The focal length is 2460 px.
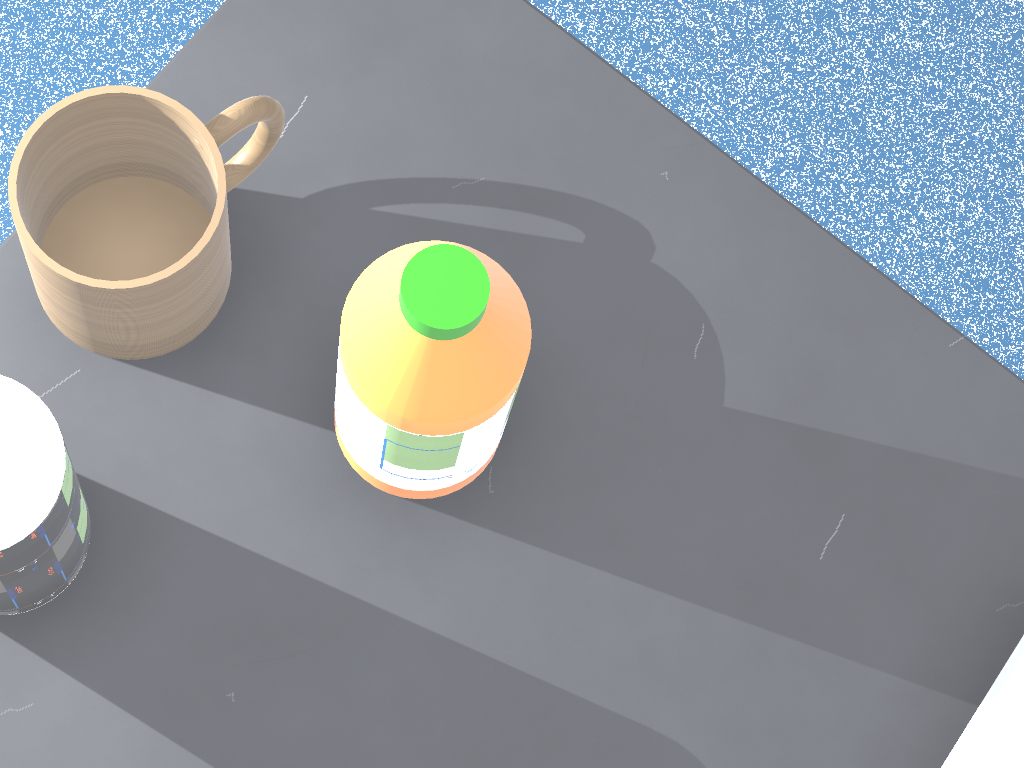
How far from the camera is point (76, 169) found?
38.18 inches

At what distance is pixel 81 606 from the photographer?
0.953 meters

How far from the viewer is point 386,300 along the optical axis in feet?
2.777

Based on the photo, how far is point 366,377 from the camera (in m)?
0.859

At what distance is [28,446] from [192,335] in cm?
14.7

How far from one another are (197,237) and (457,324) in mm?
211

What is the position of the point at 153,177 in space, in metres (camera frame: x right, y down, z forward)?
(-0.146, -0.084, 0.997)

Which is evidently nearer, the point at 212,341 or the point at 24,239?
the point at 24,239

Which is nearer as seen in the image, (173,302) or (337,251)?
(173,302)

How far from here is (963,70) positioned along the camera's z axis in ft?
5.836

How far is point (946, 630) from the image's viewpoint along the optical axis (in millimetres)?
981

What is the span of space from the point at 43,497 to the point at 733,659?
0.947ft

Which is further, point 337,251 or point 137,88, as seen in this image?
point 337,251

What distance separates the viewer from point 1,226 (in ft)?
5.525

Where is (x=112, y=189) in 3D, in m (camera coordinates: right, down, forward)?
(-0.162, -0.079, 0.995)

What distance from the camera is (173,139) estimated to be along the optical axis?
0.945 m

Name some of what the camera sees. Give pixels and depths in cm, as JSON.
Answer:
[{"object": "mug", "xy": [132, 214], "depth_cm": 99.3}]

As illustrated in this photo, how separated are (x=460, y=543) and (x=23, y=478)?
200mm
